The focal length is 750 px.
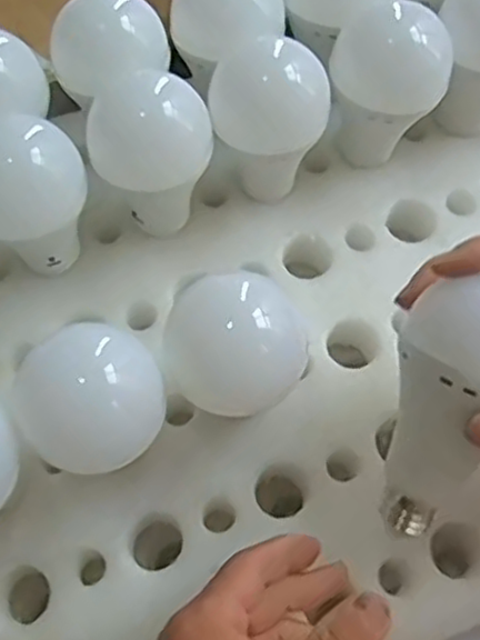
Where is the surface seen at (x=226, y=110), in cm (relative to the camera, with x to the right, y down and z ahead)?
(-0.8, -11.1, 39.7)

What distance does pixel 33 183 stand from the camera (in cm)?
37.2

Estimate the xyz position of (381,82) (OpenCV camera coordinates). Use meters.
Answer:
(0.076, -0.128, 0.408)

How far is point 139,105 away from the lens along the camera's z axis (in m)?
0.38

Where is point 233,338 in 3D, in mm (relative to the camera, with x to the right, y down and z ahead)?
(-3, 8, 330)

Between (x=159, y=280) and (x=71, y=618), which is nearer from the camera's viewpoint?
(x=71, y=618)

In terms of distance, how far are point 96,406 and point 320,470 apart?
0.429 feet

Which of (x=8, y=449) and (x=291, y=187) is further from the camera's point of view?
(x=291, y=187)

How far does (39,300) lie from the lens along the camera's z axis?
43.2cm

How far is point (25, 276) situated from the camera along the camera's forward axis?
17.27 inches

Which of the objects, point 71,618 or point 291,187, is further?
point 291,187

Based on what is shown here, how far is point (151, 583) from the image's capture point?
0.36 metres

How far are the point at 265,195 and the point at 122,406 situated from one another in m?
0.19

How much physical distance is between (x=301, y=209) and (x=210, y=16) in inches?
4.86

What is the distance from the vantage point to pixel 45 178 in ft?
1.23

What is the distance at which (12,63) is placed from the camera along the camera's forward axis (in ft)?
1.32

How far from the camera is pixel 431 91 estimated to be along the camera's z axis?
1.371 feet

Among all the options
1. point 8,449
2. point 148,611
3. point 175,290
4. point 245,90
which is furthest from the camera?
point 175,290

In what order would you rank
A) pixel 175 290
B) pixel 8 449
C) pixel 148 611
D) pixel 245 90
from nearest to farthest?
pixel 8 449
pixel 148 611
pixel 245 90
pixel 175 290

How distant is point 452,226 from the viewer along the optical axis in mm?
462

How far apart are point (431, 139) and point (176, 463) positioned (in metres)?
0.27

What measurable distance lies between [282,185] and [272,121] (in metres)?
0.07

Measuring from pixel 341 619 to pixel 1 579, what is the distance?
0.575ft
